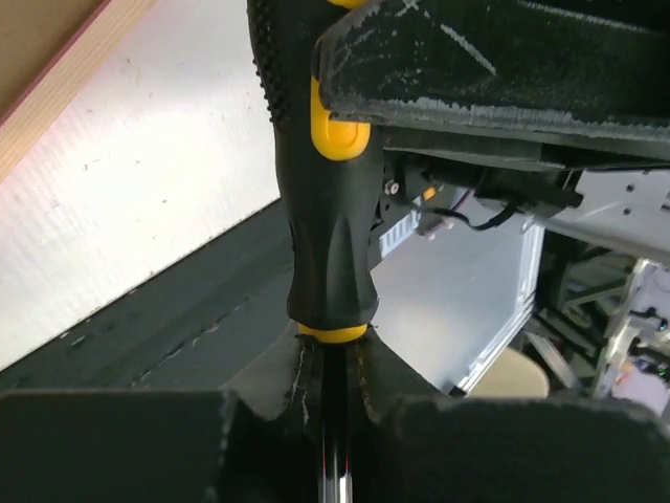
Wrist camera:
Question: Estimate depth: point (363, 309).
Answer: 104 mm

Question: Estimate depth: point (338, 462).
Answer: 98 mm

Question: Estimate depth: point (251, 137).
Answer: 312 mm

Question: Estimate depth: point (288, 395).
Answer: 75 mm

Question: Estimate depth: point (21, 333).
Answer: 247 mm

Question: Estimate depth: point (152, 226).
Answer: 281 mm

